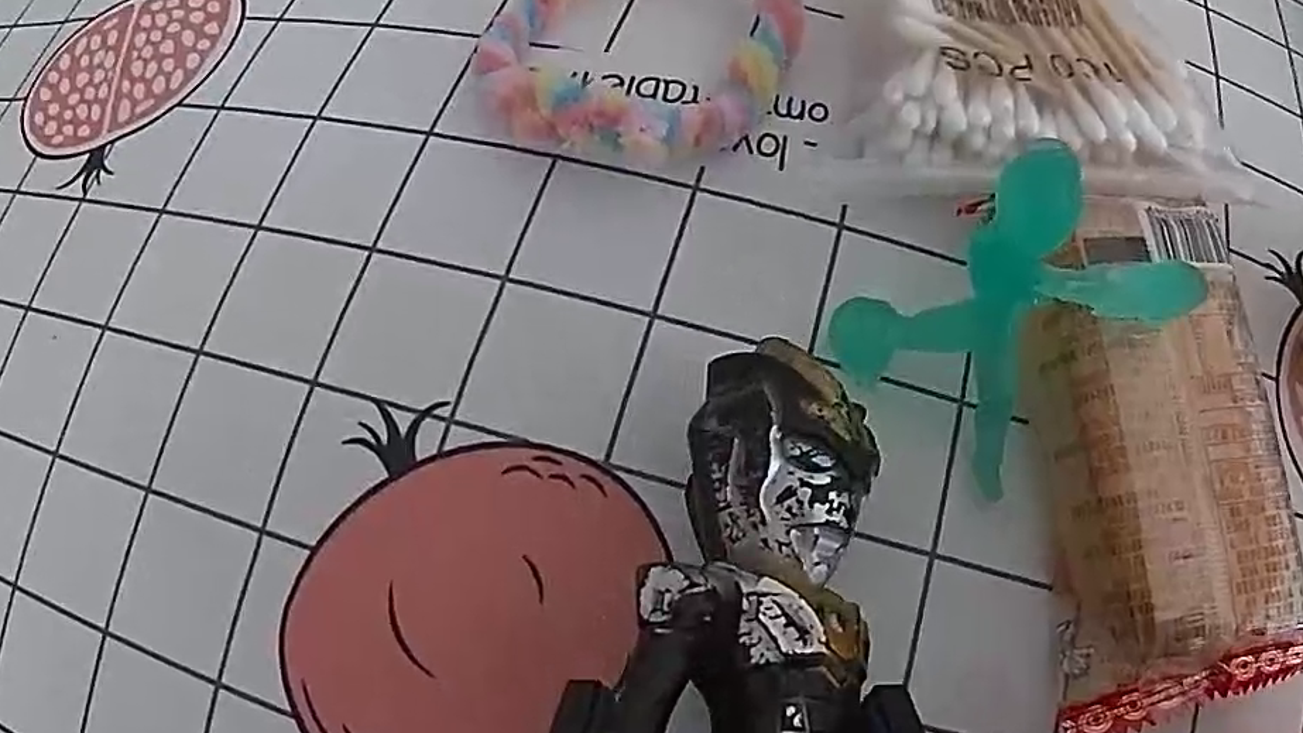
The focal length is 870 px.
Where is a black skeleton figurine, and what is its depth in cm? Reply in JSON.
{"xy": [751, 629], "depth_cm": 10.9}
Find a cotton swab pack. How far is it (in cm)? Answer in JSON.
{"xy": [995, 23], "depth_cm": 14.7}
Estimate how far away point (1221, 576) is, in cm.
12.5
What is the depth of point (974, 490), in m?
0.151
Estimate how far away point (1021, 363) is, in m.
0.148
